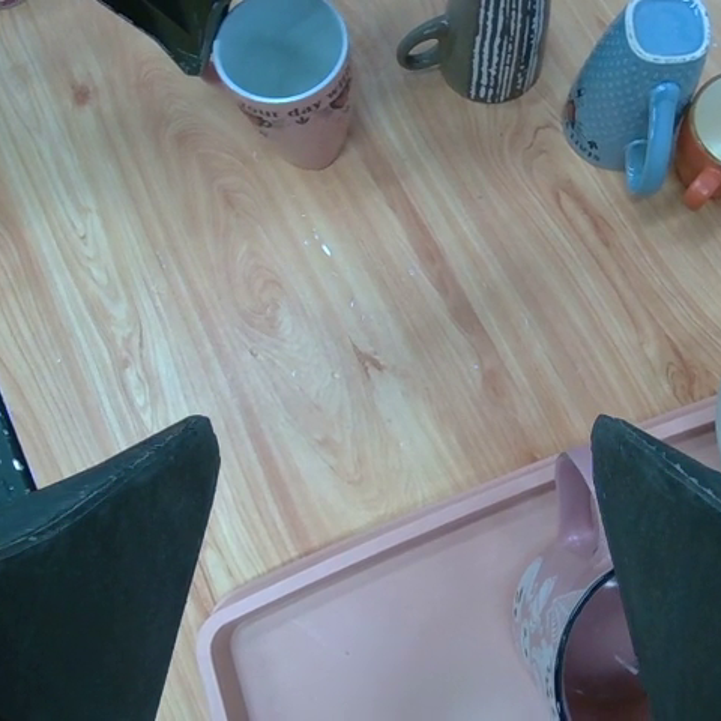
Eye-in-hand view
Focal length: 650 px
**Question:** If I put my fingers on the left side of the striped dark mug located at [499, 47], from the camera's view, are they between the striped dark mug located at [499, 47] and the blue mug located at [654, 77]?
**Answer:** no

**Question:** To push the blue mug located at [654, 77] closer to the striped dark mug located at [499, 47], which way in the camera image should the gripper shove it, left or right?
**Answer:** left

